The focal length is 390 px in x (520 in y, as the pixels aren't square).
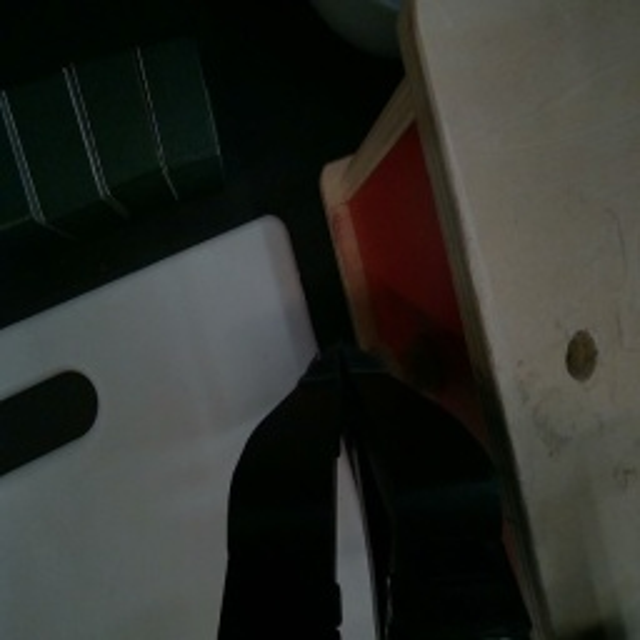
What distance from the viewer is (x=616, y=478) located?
92 millimetres

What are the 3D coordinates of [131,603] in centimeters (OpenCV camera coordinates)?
(-7.8, 8.9, 16.1)

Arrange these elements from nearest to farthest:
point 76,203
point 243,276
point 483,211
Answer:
point 483,211 < point 76,203 < point 243,276

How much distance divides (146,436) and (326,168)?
0.116m

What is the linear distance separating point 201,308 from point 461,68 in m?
0.123

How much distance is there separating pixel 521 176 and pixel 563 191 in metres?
0.012

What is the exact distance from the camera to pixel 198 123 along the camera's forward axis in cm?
14.2

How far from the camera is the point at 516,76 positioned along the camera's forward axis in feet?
0.286

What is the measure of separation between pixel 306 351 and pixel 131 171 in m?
0.088

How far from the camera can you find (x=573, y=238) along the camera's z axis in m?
0.090

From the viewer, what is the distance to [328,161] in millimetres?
181

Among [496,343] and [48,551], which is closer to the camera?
[496,343]

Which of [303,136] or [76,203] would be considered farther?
[303,136]

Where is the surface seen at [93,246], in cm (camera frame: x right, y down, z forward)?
(-9.3, -2.3, 16.0)

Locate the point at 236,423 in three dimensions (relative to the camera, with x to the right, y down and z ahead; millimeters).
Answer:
(-36, 34, 171)

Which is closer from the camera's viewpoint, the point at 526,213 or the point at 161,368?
the point at 526,213

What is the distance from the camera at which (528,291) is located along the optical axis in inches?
3.42

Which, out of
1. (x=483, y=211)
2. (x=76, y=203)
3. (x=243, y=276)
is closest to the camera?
(x=483, y=211)

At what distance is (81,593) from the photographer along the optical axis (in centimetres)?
15.7

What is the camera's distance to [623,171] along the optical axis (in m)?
0.093

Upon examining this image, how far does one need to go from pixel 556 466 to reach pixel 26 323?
7.20 inches

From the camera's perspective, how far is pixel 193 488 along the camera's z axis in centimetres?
16.7

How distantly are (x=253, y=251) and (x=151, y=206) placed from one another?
0.143ft
